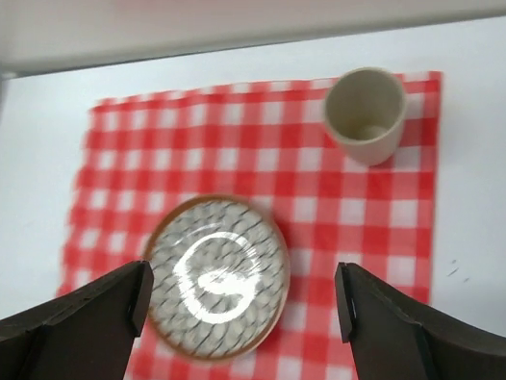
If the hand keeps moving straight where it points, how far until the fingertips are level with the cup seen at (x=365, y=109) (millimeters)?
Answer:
276 millimeters.
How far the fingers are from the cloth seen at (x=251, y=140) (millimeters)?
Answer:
Around 379 millimeters, I'd say.
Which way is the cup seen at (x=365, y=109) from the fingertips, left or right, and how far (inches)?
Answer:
Should be 5 inches right.
